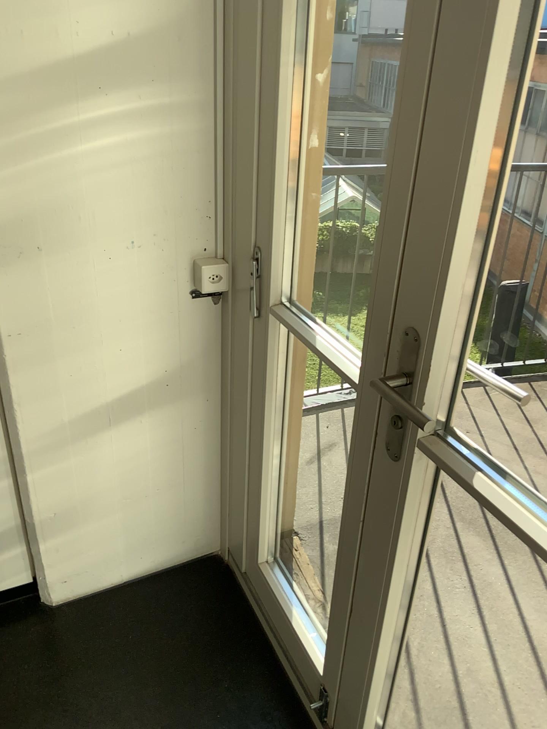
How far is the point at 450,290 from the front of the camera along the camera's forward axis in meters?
0.81

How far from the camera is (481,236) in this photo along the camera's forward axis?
81 centimetres

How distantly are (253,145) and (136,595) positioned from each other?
4.33ft

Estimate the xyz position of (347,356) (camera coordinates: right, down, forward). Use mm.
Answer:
(143, -13, 1183)

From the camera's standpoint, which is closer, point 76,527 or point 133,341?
point 133,341

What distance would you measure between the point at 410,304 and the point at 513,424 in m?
1.73

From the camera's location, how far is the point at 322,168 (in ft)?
4.99

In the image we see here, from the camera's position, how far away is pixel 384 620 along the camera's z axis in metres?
1.14

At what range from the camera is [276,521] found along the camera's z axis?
1.76m

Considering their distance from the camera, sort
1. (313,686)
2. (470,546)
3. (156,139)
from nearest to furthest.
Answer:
(156,139)
(313,686)
(470,546)

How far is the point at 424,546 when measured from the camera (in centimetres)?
196

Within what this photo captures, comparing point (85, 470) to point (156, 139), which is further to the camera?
point (85, 470)

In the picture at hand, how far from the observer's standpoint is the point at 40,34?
3.74 feet

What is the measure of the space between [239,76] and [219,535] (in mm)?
1316

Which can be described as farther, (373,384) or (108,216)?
(108,216)

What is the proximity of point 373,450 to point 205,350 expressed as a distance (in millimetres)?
700

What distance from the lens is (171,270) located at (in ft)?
4.81

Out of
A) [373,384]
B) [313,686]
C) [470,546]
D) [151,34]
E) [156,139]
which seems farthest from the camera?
[470,546]

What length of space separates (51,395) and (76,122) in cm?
63

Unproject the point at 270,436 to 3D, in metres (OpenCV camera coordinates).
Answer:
(-0.01, 0.18, 1.52)

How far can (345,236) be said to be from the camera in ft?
5.41

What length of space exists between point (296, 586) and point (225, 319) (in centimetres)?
74

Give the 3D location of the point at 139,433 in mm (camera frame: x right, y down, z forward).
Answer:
(-364, 190, 1632)
